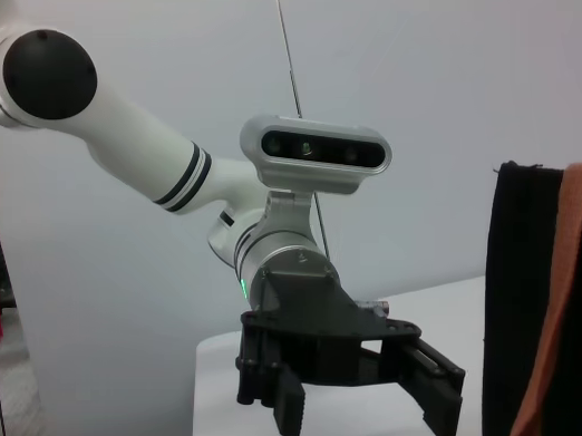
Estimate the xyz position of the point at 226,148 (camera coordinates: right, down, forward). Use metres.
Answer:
(-0.082, -0.089, 0.859)

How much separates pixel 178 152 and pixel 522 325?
1.044 ft

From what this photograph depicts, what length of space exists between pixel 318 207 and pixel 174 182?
0.38 meters

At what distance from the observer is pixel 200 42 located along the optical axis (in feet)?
2.75

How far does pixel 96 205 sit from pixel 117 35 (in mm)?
213

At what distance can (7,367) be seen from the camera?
122.25 inches

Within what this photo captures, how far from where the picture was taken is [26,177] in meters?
0.83

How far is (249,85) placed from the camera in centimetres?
85.1

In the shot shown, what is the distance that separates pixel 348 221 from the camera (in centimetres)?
88.7

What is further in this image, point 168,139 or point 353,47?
point 353,47

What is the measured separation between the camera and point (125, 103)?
493mm

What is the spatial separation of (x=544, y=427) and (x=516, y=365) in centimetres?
2.7

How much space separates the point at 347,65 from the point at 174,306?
381 mm

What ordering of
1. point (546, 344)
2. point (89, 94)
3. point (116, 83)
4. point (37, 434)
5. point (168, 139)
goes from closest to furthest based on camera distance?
point (546, 344), point (89, 94), point (168, 139), point (116, 83), point (37, 434)

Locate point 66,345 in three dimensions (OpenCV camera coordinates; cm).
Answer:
(-28.8, 16.3, 86.7)

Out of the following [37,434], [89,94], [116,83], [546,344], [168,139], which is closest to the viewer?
[546,344]

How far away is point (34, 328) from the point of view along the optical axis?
860 millimetres

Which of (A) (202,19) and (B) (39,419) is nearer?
(A) (202,19)

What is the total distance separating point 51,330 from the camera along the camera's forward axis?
863mm

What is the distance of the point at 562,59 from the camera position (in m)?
0.88

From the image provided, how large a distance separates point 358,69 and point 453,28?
131mm

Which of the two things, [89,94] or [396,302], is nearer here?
[89,94]

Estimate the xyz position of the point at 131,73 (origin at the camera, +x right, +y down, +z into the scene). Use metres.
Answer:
(-0.199, -0.180, 0.836)
